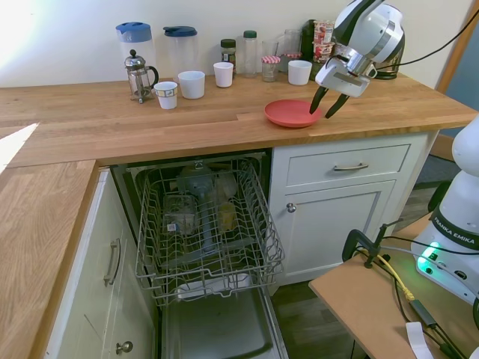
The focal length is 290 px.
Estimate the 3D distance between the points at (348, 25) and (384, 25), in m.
0.088
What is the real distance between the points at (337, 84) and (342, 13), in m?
0.211
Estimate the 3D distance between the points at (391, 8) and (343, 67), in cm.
17.7
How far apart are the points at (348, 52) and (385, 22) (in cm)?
14.3
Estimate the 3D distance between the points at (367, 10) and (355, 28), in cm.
5.0
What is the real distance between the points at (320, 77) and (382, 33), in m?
0.192
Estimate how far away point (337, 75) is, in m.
0.879
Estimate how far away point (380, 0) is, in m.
0.651
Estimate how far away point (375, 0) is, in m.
0.656
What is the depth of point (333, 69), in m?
0.851
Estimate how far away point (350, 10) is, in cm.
71.5
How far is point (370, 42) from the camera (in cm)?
73.8
